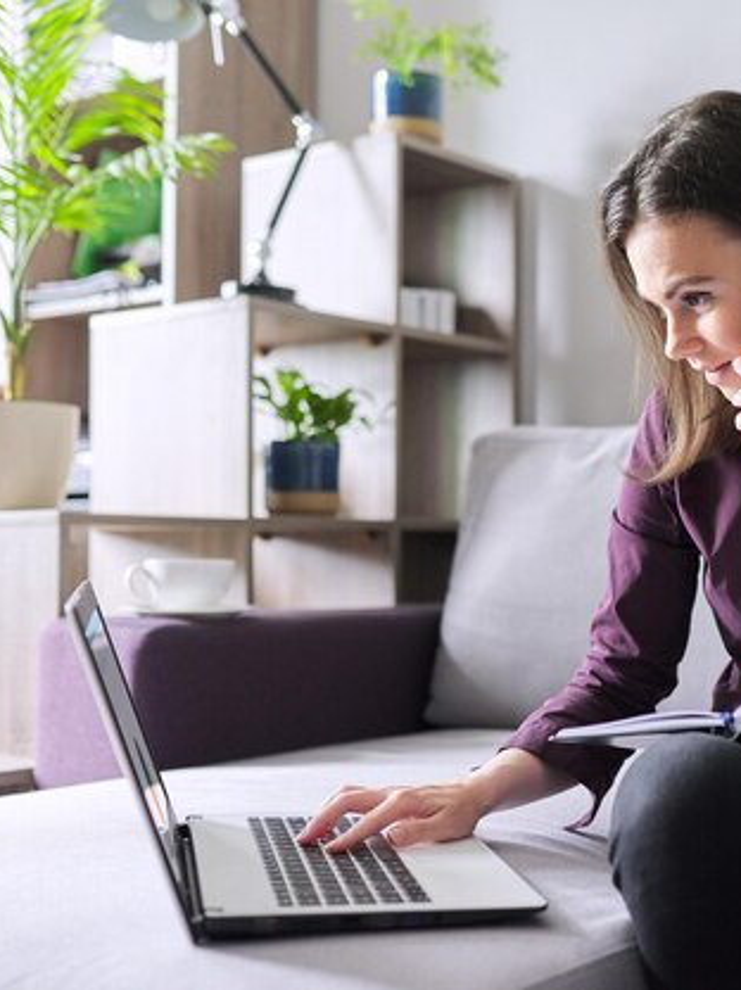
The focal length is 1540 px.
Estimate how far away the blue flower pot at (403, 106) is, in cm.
262.7
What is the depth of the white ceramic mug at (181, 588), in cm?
185.4
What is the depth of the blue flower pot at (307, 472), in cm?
241.0
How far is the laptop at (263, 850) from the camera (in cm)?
101.6
